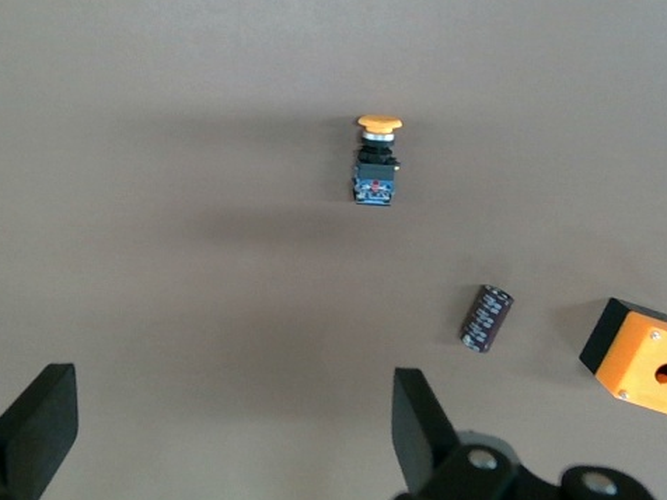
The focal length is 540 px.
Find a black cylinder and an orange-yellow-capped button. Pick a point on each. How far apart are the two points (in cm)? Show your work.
Black cylinder: at (485, 318), depth ≈ 53.5 cm
Orange-yellow-capped button: at (377, 161), depth ≈ 49.5 cm
Gap in the image plane ≈ 19.2 cm
Depth gap = 53.5 - 49.5 = 4.0 cm
Total distance = sqrt(gap in the image plane^2 + depth gap^2) = sqrt(19.2^2 + 4.0^2) = 19.6 cm
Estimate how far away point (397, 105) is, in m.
0.508
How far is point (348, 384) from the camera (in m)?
0.581
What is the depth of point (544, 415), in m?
0.587
